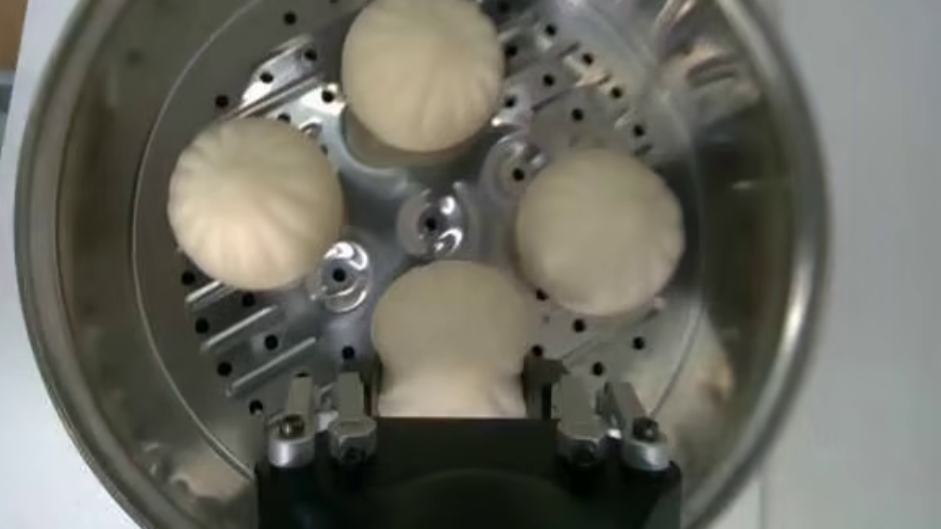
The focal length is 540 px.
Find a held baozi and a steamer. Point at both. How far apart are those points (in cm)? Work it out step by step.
Held baozi: at (452, 320), depth ≈ 22.3 cm
Steamer: at (79, 265), depth ≈ 20.4 cm
Difference across the image ≈ 14.7 cm
Depth difference = 22.3 − 20.4 = 1.9 cm
Total distance = √(difference across the image² + depth difference²) = √(14.7² + 1.9²) = 14.8 cm
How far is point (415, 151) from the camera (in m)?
0.246
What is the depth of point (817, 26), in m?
0.405
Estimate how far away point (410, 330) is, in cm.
22.4
